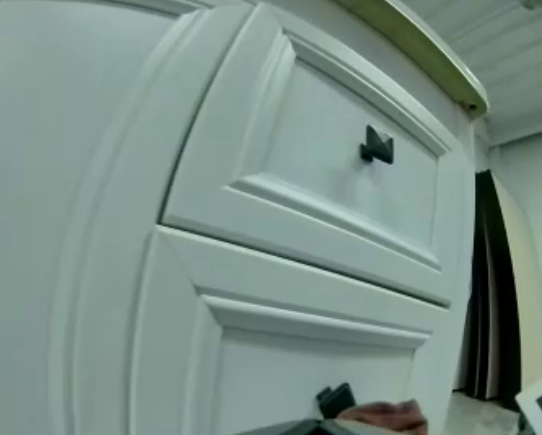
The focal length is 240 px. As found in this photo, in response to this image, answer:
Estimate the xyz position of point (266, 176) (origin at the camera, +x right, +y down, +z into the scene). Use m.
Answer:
(-0.004, -0.028, 0.176)

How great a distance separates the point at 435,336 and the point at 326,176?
200 mm

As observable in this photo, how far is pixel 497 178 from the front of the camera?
155.8 centimetres

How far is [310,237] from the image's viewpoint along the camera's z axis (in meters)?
0.173

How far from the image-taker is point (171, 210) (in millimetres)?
147

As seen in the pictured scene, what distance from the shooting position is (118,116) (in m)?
0.154

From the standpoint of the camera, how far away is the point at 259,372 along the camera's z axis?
13.9cm

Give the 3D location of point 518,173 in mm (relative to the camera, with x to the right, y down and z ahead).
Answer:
(2534, -685, 1921)

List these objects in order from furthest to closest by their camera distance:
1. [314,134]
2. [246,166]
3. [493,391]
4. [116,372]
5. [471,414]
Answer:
[493,391]
[471,414]
[314,134]
[246,166]
[116,372]

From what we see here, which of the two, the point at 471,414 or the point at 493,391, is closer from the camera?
the point at 471,414

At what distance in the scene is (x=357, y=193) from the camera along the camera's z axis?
0.206 meters

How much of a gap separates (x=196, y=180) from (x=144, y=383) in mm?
124

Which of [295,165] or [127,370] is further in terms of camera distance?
[295,165]

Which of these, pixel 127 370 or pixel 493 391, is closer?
pixel 127 370

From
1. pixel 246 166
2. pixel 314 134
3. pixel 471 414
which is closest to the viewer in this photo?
pixel 246 166

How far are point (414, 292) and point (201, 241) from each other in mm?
194

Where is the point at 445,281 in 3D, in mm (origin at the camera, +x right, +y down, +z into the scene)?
(190, 60, 221)

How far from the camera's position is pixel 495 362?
96.9cm

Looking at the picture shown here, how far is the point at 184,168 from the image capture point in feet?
0.512

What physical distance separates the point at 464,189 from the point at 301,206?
25.2 centimetres

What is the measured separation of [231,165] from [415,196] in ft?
0.607

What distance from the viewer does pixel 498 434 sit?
46.4cm

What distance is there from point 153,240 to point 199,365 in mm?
78
